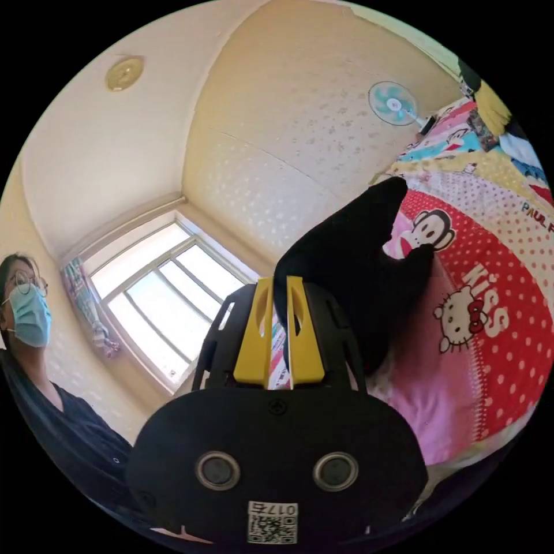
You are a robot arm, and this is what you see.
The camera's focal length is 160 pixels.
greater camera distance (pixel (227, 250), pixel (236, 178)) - Pixel (227, 250).
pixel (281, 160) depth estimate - 1.48m.
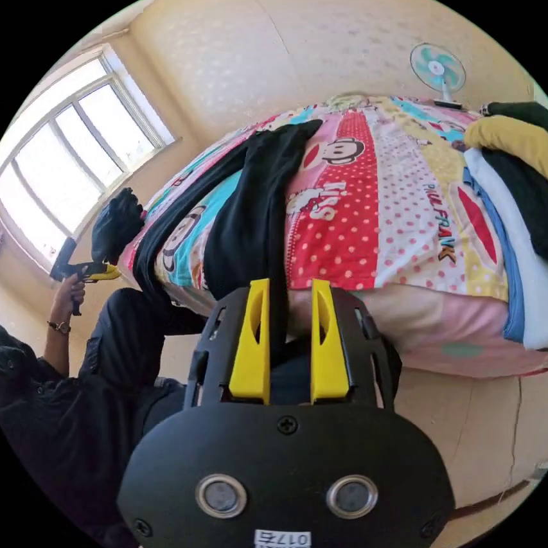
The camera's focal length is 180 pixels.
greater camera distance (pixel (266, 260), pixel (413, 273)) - Pixel (266, 260).
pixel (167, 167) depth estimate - 1.61m.
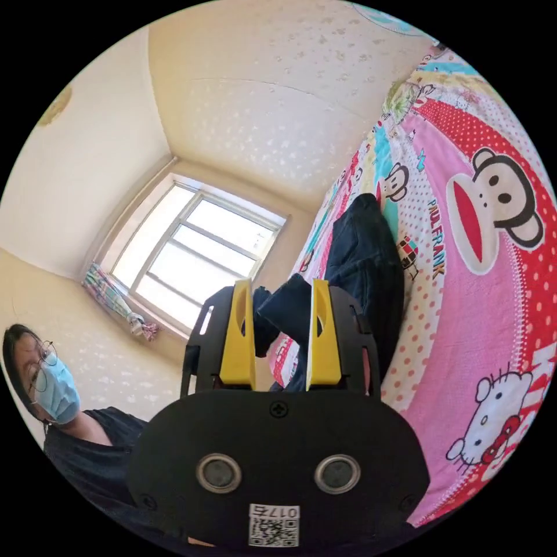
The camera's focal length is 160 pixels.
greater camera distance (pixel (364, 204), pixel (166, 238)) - Pixel (166, 238).
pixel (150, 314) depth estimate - 1.58m.
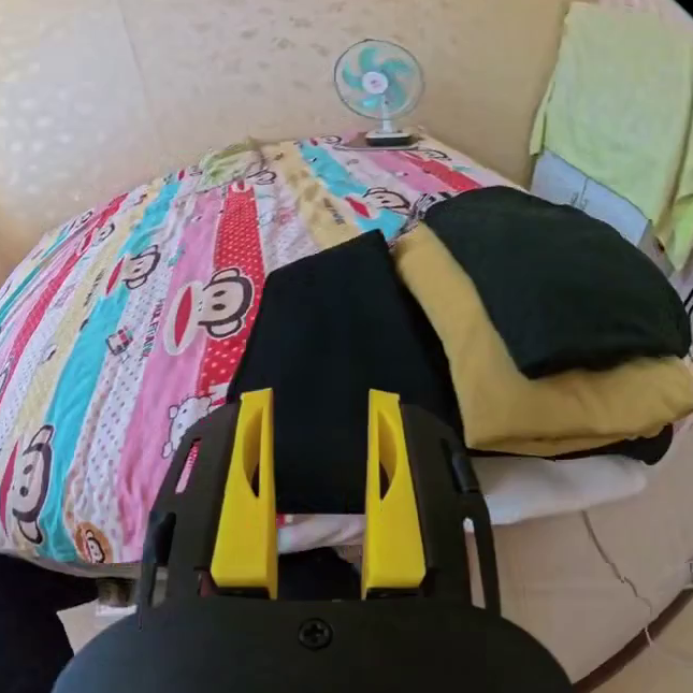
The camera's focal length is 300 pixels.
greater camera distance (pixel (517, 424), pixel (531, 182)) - Pixel (531, 182).
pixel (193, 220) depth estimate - 0.84m.
